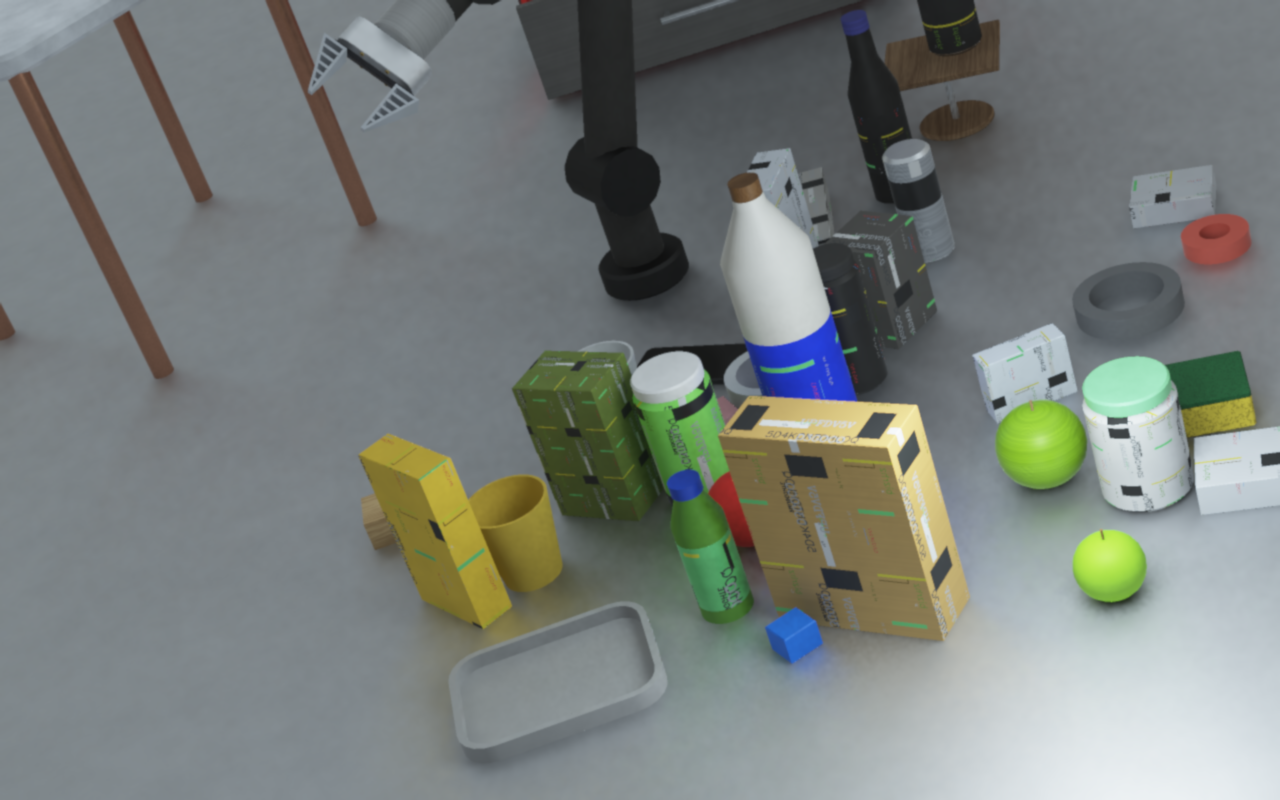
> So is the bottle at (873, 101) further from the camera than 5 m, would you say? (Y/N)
N
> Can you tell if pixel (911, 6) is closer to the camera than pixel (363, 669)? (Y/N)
N
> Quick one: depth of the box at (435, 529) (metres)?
approximately 2.01 m
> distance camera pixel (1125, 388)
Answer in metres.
approximately 1.87 m
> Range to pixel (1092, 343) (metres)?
approximately 2.16 m
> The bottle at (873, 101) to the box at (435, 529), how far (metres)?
approximately 0.80 m
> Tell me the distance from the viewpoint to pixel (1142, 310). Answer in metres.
approximately 2.14 m
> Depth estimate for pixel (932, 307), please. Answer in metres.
approximately 2.30 m
